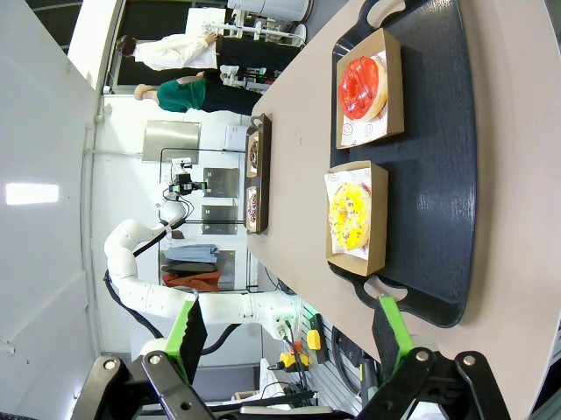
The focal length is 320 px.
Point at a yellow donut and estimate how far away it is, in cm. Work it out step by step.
Location: (349, 209)
Endpoints: (349, 184), (349, 248)
Apparent size = 248 - 184 = 64 px
Physical size ≈ 8.7 cm
Distance = focal length * physical size / apparent size = 320 * 8.7 / 64 = 43.5 cm
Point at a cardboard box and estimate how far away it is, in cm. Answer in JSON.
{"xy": [359, 266], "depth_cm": 39.9}
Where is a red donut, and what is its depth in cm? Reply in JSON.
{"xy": [363, 87], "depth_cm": 37.4}
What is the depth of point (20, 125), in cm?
185.5
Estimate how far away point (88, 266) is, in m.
3.62
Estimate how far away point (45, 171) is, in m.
2.43
